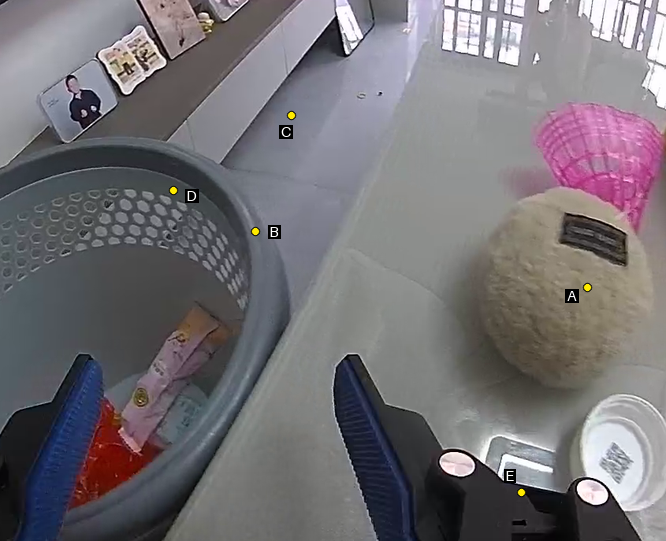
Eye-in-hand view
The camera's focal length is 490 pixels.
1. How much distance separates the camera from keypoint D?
I'd estimate 28.9 centimetres.
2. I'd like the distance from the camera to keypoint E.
I'd say 8.0 centimetres.
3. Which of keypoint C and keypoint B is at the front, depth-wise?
It looks like keypoint B is nearer.
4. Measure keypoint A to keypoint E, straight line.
Around 7.6 centimetres, point to point.
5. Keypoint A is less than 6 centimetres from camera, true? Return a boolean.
false
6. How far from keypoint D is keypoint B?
I get 9.2 centimetres.
